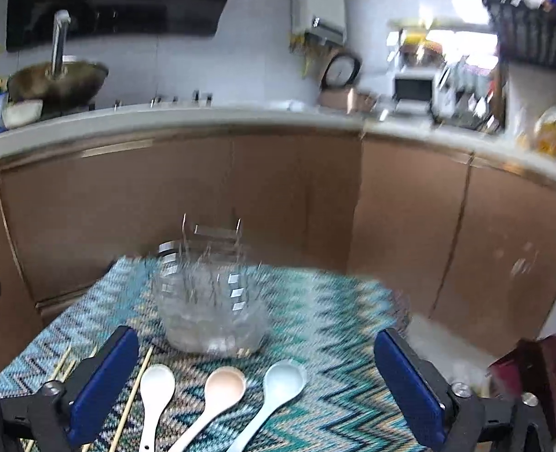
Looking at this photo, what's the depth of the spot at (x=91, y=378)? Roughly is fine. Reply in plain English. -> The spot at (x=91, y=378) is at a depth of 7 centimetres.
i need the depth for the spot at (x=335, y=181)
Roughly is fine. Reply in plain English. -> Seen from the camera, the spot at (x=335, y=181) lies at a depth of 103 centimetres.
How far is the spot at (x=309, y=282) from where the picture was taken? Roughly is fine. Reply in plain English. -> The camera is separated from the spot at (x=309, y=282) by 53 centimetres.
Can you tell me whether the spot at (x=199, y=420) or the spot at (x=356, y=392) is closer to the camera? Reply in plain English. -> Of the spot at (x=199, y=420) and the spot at (x=356, y=392), the one in front from the camera's view is the spot at (x=199, y=420).
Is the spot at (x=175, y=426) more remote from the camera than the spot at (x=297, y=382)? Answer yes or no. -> no
